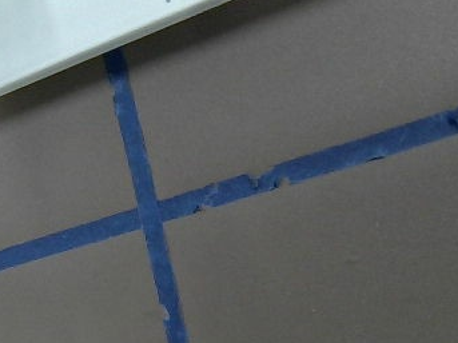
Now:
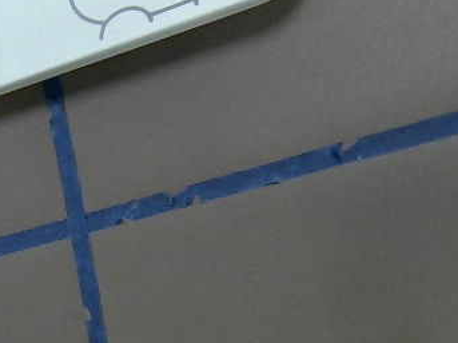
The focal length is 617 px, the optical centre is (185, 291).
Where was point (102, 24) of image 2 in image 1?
out of view
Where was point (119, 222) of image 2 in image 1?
[197, 209]
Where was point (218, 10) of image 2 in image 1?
out of view
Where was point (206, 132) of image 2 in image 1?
[295, 103]
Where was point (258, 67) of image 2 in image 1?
[355, 22]
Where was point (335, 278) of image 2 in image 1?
[455, 267]
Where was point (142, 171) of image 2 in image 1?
[221, 151]
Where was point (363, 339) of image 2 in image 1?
out of view
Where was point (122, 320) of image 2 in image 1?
[204, 320]
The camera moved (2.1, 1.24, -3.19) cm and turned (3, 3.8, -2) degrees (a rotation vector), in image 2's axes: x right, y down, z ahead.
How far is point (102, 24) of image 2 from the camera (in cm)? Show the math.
Match in image 1: out of view, so can't triangulate
Depth by eye ≈ 31.1 cm
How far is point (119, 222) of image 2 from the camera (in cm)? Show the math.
Match in image 1: (197, 209)
Lens distortion: small
Corrected for the turn = (197, 209) rotated by (-3, -3.8, 2) degrees = (158, 241)
Disparity in x = 158 − 119 = 39 px
Pixels from centre = 158 − 185 = -27 px
Depth = (focal length × move right − pixels from centre × move ahead) ÷ disparity = (617 × 2.1 − (-27) × (-3.19)) ÷ 39 = (1295.7 − 86.13) ÷ 39 = 1209.57 ÷ 39 = 31.0 cm
